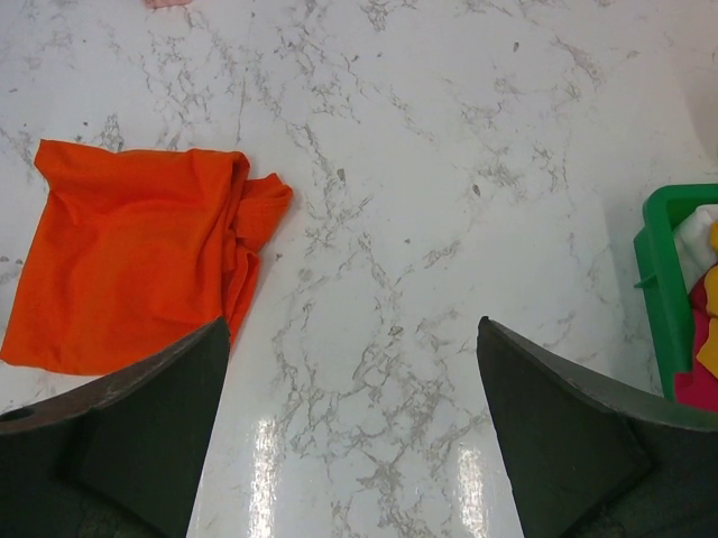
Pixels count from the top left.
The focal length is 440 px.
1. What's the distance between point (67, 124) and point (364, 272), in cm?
39.1
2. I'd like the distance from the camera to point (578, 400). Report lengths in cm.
8.2
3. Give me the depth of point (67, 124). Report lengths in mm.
496
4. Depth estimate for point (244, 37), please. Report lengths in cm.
50.7
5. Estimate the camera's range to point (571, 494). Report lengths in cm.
8.5
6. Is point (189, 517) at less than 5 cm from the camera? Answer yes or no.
no
